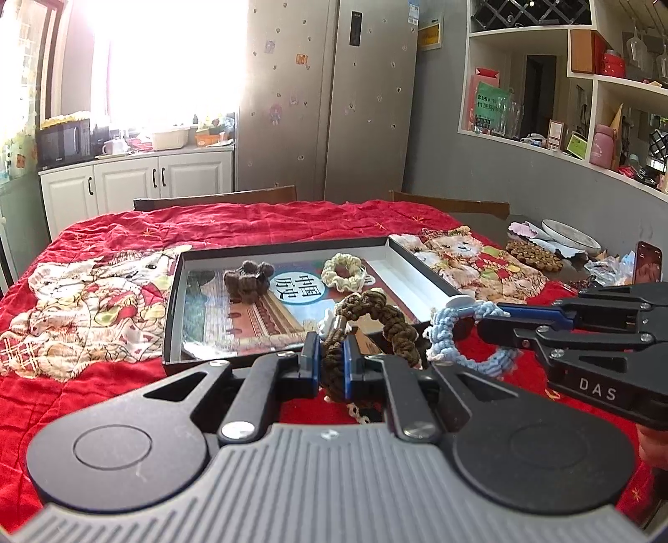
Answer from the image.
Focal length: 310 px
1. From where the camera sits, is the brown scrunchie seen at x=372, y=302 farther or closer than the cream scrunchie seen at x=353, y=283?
closer
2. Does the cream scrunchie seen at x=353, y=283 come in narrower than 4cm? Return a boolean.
false
